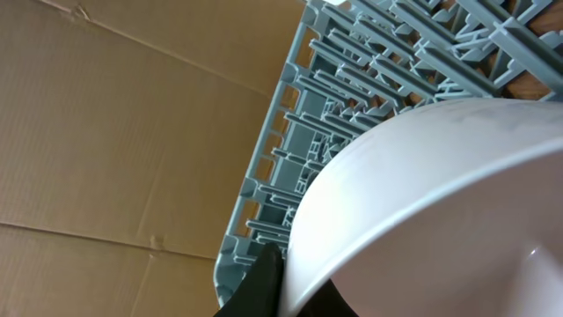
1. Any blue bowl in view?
No.
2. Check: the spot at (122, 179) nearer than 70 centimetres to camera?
Yes.
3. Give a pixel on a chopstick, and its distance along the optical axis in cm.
Not in frame.
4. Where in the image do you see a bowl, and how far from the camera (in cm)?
(441, 194), 6 centimetres
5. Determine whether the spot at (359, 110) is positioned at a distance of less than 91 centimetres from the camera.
Yes.
